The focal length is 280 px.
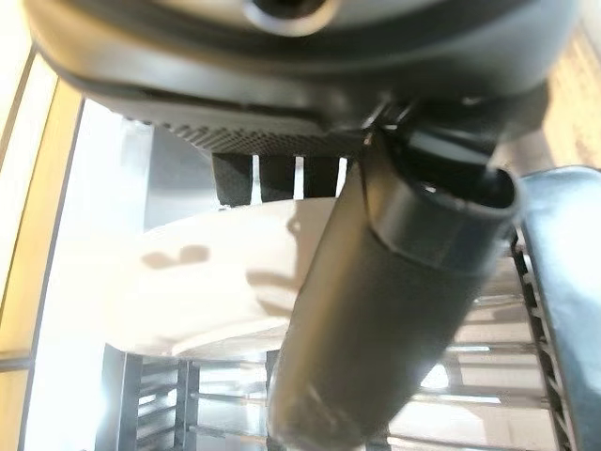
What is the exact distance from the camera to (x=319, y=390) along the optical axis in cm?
7.7

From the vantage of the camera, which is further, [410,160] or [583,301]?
[583,301]

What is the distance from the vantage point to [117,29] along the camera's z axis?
41mm

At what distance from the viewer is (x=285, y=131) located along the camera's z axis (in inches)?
2.43

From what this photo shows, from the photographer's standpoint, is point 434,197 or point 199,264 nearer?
point 434,197

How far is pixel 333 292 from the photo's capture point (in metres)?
0.06

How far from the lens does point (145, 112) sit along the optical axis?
5.5 cm

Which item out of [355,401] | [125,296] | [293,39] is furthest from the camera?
[125,296]

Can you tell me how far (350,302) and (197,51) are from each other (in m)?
0.05

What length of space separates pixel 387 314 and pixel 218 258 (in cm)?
6.0

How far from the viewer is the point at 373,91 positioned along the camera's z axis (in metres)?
0.05

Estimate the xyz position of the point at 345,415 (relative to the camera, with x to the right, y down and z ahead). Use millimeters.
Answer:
(8, 49, 79)

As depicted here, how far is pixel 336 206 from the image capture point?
0.07 m

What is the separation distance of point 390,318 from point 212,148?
2.45 inches

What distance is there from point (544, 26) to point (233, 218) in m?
0.08

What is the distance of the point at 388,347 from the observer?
0.220ft

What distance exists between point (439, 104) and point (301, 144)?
3.2 centimetres

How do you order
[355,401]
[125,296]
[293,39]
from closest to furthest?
[293,39]
[355,401]
[125,296]

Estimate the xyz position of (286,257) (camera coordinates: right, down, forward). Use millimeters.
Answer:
(-9, 6, 90)

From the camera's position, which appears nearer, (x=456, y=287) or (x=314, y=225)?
(x=456, y=287)

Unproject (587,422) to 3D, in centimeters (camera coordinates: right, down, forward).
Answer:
(11.8, 8.0, 12.2)

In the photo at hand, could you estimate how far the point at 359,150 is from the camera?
0.07 metres
